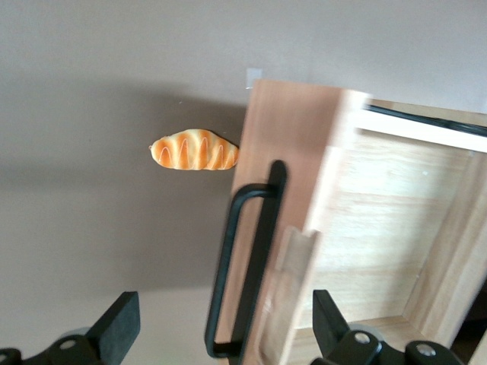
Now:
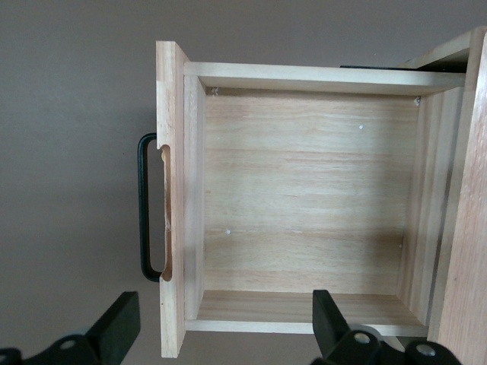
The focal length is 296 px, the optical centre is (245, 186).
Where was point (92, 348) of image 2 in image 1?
on the gripper
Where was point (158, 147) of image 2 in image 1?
[310, 234]
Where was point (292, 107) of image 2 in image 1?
[376, 148]
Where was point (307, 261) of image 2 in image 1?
[344, 297]
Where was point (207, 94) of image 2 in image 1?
hidden
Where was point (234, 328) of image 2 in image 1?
out of view
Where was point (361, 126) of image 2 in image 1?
[424, 172]
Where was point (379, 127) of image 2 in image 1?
[437, 173]
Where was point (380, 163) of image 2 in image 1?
[427, 207]
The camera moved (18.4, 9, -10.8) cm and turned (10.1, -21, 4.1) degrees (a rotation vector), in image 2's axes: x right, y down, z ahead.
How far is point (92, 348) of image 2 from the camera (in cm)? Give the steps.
Same point in image 1: it moves with the camera, so can't triangulate
Depth: about 10.5 cm
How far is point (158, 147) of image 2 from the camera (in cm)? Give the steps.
Same point in image 1: (310, 234)
Lens distortion: small
Without the rotation = (310, 234) rotated by (-10.1, 21, -4.1) degrees = (454, 294)
Disparity in x = 454 - 158 = 296 px
Pixels from centre = 454 - 245 = 209 px
Depth = (focal length * move right - pixels from centre * move ahead) / disparity = (296 * 18.4 - 209 * (-10.8)) / 296 = (5446.4 - (-2257.2)) / 296 = 7703.6 / 296 = 26.0 cm
